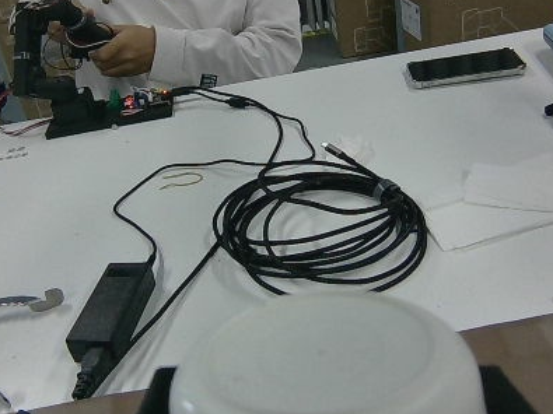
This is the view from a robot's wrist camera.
Please say whether the power brick at (108, 308) is too wide for gripper fingers that open to 30 mm.
yep

Taking the white IKEA cup as the fixed target, in which direction, right or left, must the power brick at (108, 308) travel within the frame?
right

Judging by depth from the camera, is the white IKEA cup farther or closer than the power brick at (108, 308)?
closer

